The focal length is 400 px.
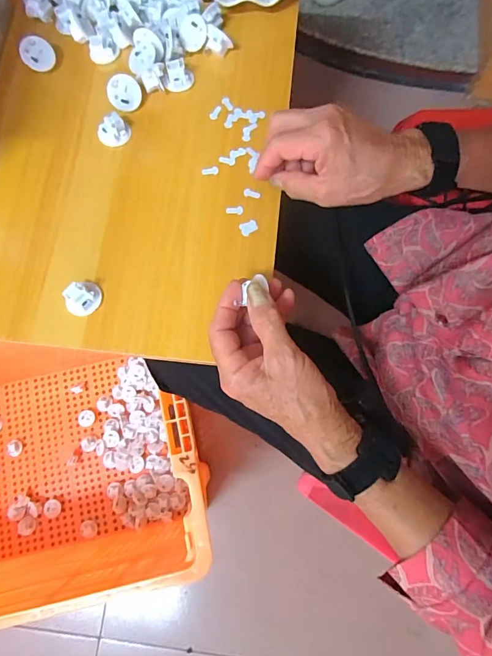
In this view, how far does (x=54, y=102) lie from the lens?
43.3 cm

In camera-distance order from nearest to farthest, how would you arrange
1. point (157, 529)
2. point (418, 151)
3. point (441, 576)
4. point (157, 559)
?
point (441, 576)
point (418, 151)
point (157, 559)
point (157, 529)

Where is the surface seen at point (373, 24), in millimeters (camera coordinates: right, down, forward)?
(319, -757, 1000)

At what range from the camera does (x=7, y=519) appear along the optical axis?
2.578ft

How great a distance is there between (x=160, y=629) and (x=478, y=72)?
4.663 ft

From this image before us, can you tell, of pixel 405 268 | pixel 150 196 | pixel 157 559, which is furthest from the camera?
pixel 157 559

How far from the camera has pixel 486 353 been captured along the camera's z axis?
0.301 m

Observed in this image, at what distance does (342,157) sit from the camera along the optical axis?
31.7 centimetres

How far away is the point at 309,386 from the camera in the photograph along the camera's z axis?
0.941ft

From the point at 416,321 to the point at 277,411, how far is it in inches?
6.38

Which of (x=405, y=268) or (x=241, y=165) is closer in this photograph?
(x=241, y=165)

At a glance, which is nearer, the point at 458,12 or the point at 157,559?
the point at 157,559

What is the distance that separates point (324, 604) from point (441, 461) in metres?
0.642

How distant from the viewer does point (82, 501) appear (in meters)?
0.796

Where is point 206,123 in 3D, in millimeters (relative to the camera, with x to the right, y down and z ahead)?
(-41, -216, 424)

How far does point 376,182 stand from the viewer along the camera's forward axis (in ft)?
1.077

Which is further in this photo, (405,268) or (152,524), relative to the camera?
(152,524)

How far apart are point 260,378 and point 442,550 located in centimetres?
17.2

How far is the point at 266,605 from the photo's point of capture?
2.654 ft

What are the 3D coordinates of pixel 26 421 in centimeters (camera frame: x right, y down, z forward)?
(-45.7, 19.6, 83.5)

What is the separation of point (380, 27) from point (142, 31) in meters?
0.854

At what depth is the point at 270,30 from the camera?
17.94 inches

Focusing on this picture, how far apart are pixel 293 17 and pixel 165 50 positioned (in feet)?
0.502
